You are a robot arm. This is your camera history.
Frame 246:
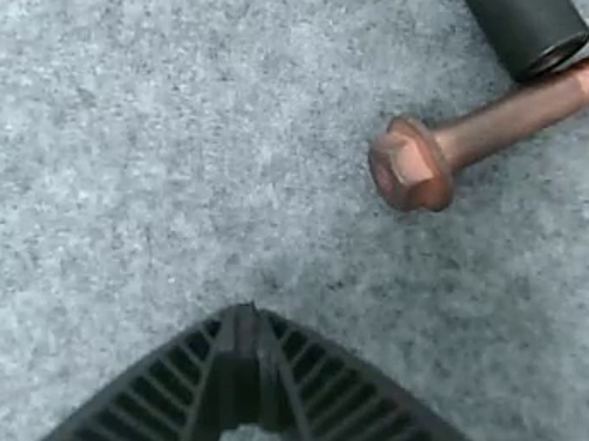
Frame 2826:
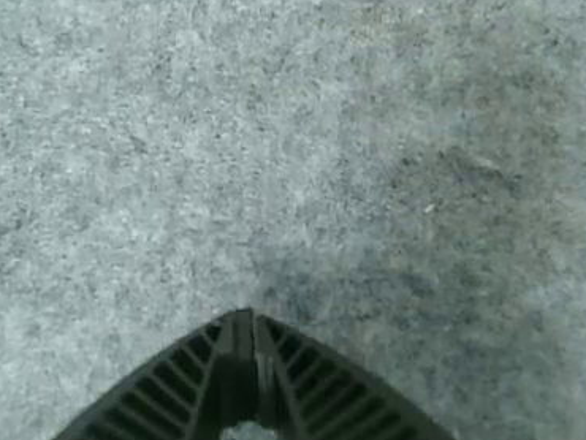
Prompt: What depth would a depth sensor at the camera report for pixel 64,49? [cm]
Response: 18

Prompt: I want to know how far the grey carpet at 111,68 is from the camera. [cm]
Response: 18

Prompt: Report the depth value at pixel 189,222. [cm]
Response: 17

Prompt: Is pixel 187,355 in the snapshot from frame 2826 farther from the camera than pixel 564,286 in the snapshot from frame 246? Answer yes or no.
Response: No

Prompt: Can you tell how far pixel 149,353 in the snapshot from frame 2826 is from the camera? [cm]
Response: 16

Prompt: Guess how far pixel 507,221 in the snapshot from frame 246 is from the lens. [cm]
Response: 16

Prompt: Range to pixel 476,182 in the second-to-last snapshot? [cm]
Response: 16

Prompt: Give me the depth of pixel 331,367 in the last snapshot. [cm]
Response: 11

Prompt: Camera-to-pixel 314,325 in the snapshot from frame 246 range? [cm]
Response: 16

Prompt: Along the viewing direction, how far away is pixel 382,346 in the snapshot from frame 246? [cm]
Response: 15

